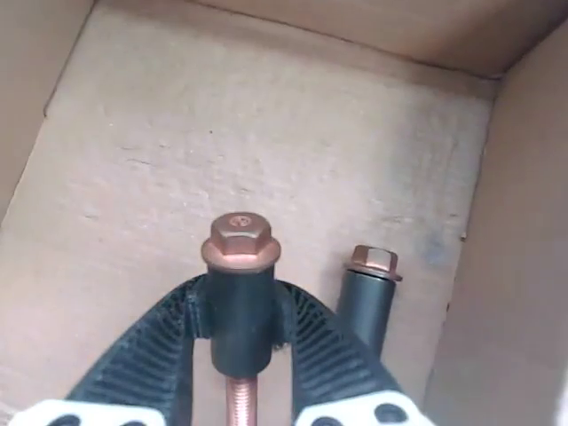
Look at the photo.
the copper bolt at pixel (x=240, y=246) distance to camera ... 10.5 cm
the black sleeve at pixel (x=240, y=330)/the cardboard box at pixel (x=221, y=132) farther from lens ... The cardboard box
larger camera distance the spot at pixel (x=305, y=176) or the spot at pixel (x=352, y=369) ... The spot at pixel (x=305, y=176)
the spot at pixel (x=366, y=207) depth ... 18.7 cm
